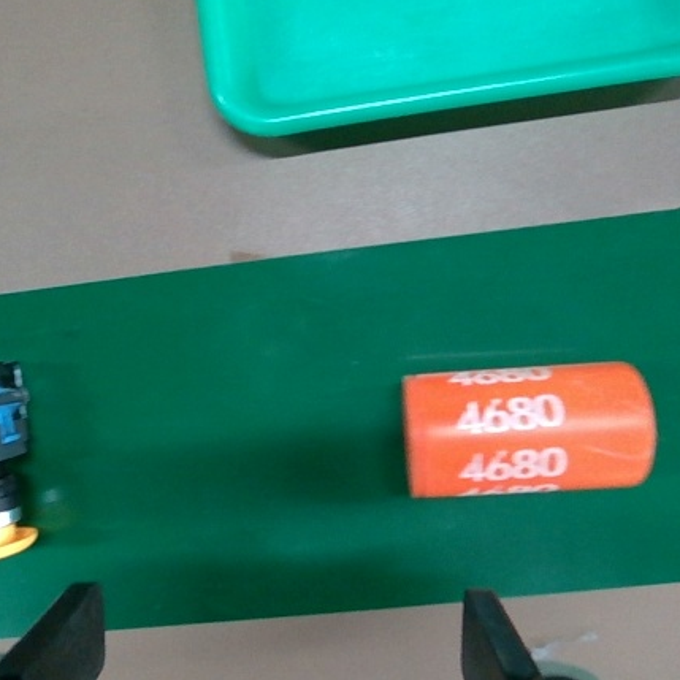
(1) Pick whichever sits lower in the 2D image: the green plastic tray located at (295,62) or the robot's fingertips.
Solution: the robot's fingertips
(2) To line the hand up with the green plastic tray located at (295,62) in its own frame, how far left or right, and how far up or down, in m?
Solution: 0.004 to the left, 0.201 up
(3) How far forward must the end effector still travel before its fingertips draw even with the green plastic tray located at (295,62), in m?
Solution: 0.168
